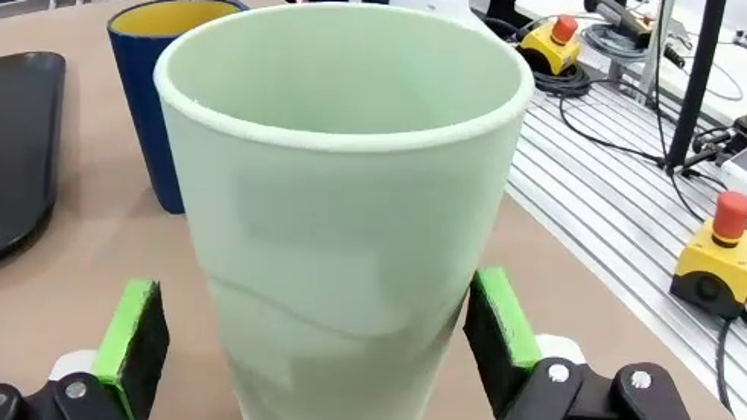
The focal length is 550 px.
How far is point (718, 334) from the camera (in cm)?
38.7
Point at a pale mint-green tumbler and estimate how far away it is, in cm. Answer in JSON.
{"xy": [365, 274], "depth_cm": 10.1}
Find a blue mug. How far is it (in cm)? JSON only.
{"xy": [145, 41], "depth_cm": 26.6}
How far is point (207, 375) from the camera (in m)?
0.23
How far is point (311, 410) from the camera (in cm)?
13.0
